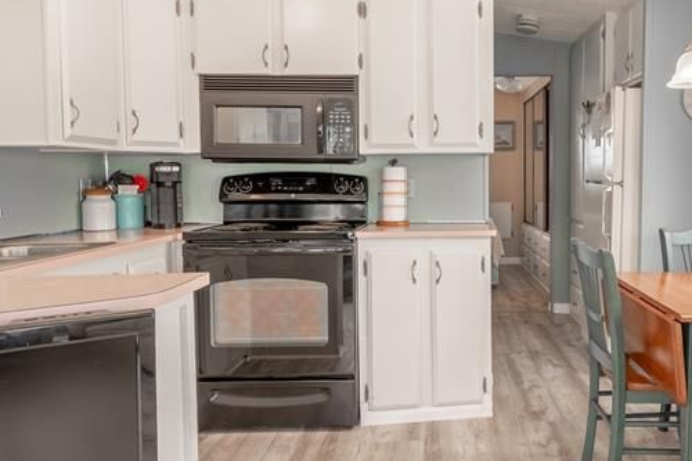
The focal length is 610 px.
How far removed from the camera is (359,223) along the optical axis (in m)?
3.46

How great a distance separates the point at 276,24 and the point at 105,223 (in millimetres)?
1406

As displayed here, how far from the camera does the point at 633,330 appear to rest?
7.91 ft

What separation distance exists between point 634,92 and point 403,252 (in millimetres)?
1964

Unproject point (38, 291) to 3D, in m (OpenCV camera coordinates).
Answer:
(-0.66, 0.13, 1.42)

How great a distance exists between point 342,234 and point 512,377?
1.61m

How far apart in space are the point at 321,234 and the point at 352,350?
0.61 m

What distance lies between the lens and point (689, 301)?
6.73 ft

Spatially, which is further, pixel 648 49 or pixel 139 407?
pixel 648 49

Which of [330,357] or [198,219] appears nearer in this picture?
[330,357]

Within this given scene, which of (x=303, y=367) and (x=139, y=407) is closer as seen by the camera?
(x=139, y=407)

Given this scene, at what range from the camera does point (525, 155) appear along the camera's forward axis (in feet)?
27.0

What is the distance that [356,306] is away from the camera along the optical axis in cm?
312

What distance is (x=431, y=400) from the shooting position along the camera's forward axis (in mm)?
3216

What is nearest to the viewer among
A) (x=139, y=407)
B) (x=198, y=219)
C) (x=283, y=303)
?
(x=139, y=407)

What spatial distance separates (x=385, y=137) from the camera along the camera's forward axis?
3.43m

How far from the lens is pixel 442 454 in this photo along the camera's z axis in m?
2.81

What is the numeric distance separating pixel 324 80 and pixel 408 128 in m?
0.53

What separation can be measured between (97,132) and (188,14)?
2.90 ft

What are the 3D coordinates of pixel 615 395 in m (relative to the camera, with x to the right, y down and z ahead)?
(0.99, 0.60, 2.17)

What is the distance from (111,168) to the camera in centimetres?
378

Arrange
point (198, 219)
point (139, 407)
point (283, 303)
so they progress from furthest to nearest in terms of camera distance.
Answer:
point (198, 219) > point (283, 303) > point (139, 407)

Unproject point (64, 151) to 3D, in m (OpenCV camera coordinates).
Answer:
(-1.40, -0.41, 3.24)
